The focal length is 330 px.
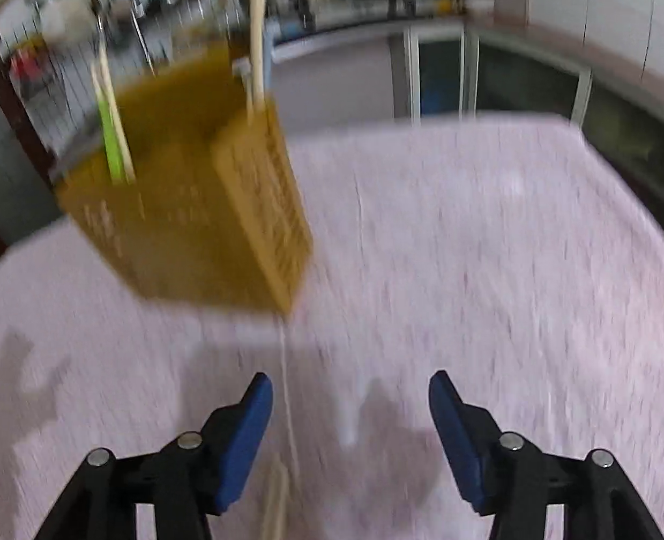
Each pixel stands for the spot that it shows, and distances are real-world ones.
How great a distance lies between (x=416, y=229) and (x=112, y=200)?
0.216 metres

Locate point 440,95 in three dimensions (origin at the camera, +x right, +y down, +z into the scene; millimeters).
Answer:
(441, -738, 1194)

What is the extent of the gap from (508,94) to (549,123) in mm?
978

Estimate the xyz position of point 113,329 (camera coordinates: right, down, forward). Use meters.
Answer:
(-0.196, 0.050, 0.245)

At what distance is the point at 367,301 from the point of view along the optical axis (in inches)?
8.62

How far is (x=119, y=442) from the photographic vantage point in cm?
17.8

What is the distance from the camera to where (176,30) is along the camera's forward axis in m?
0.943

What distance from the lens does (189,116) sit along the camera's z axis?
19.4 centimetres

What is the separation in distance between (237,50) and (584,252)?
118.8 cm

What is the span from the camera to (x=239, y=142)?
14.3 centimetres

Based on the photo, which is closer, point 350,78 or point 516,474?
point 516,474

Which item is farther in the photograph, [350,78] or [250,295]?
[350,78]

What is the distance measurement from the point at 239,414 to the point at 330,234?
7.49 inches

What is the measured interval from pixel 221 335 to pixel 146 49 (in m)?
1.268

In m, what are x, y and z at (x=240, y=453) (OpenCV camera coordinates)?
(-0.026, 0.050, 0.079)

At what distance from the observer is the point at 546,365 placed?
16.4 cm

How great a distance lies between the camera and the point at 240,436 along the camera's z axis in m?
0.081

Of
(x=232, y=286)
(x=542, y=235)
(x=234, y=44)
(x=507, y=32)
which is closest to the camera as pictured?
(x=232, y=286)

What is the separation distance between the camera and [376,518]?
132mm

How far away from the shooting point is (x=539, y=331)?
0.178 meters

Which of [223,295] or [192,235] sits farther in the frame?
[223,295]

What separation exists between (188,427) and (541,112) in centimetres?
137.5

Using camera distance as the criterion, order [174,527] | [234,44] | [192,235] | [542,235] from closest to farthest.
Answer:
[174,527] < [192,235] < [542,235] < [234,44]
